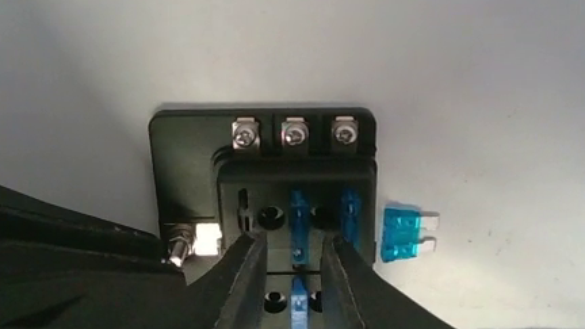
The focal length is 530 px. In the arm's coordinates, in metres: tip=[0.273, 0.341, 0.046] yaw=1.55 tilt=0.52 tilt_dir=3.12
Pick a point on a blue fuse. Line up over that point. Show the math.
Blue fuse: pixel (297, 291)
Spot straight below the gripper: (284, 232)
Gap right in the image ~ 0.003 m
Gap up in the image ~ -0.019 m
Image right, in the arm's axes = (cos(yaw), sin(yaw)) = (cos(1.55), sin(1.55)) = (0.021, 1.000)
Image up, in the arm's axes = (-sin(yaw), cos(yaw)) = (-1.000, 0.021)
Move = gap right * image right + gap up * image up = 0.003 * (0.021, 1.000) + (-0.019) * (-1.000, 0.021) = (0.019, 0.003) m
Goal = tip + move = (0.273, 0.341) + (0.019, 0.003) = (0.292, 0.344) m
Distance to move = sqrt(0.019**2 + 0.003**2) = 0.019 m
Lined up before the move (within 0.02 m)? 0.019 < 0.02, so yes
